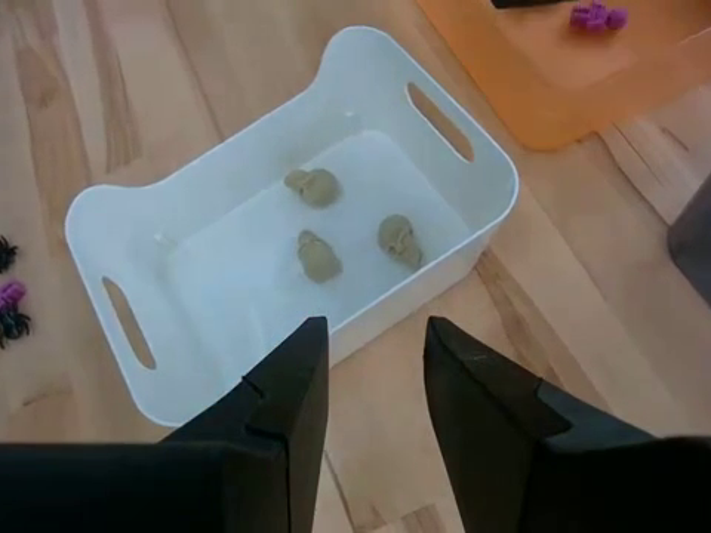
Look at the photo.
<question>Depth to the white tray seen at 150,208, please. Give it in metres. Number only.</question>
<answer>0.272</answer>
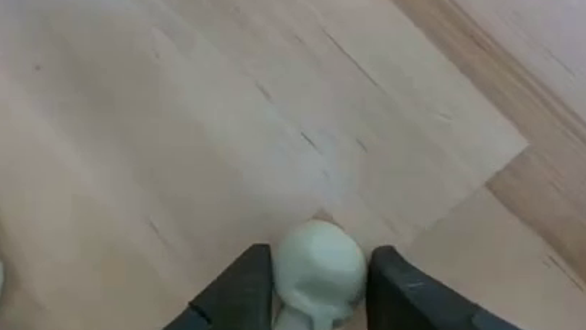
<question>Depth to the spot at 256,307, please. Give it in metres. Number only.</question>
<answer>0.074</answer>
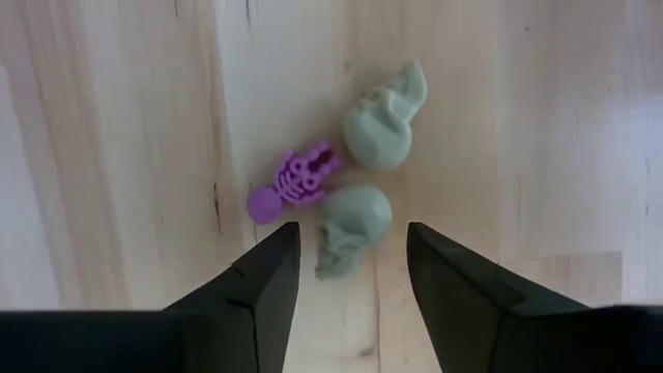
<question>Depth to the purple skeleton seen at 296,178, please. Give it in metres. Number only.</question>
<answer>0.106</answer>
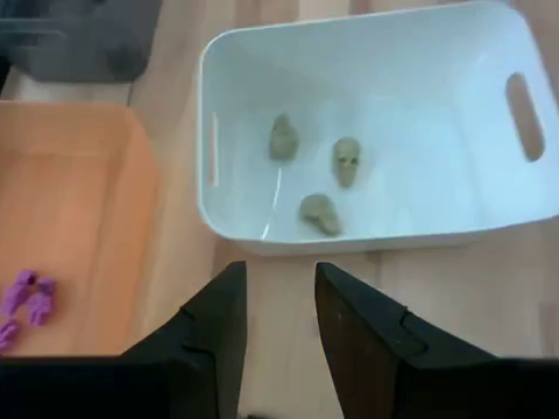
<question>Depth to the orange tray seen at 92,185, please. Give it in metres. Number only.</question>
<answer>0.297</answer>
